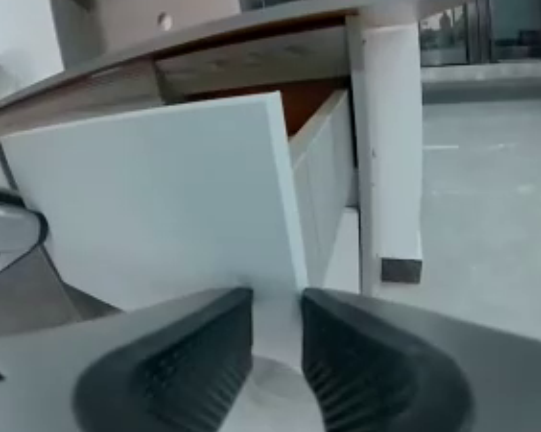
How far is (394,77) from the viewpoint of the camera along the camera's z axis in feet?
1.797

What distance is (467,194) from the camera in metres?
1.110

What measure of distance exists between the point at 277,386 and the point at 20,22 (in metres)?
1.666

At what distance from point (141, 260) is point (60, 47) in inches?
35.07

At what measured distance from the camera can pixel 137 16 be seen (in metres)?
0.648

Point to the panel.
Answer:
(150, 198)

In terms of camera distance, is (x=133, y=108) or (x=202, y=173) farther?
(x=133, y=108)

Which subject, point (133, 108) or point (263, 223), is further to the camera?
point (133, 108)

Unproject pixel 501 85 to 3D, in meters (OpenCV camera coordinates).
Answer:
(2.197, -1.113, 2.108)

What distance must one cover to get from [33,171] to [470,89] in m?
3.128

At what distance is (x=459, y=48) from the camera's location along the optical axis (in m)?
2.279

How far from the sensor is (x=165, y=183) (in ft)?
0.378

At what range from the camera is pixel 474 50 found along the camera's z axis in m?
2.209

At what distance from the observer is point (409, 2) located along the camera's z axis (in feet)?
0.462

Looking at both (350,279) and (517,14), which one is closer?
(350,279)

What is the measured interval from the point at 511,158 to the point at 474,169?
0.895 ft

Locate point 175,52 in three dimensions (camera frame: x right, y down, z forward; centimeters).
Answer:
(-9.4, -15.4, 24.4)

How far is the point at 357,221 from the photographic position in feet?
0.939
